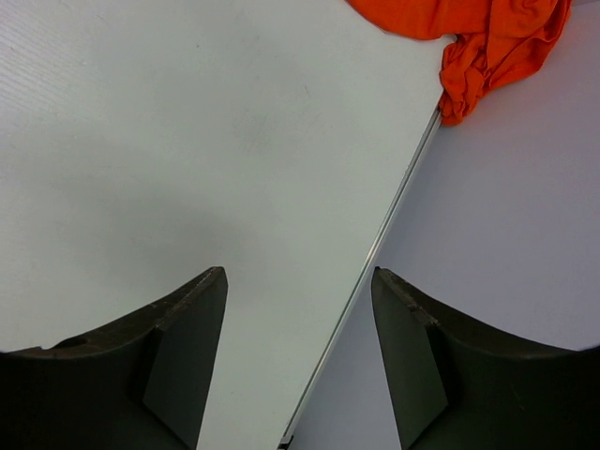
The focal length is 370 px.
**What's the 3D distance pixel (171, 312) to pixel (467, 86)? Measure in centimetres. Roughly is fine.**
48 cm

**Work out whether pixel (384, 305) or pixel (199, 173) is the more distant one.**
Pixel (199, 173)

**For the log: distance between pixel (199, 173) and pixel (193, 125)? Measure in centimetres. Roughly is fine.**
4 cm

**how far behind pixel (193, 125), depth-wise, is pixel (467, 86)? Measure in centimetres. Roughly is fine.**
16 cm

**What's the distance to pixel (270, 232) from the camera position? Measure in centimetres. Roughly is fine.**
37 cm

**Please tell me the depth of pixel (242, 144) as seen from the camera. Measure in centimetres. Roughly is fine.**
33 cm

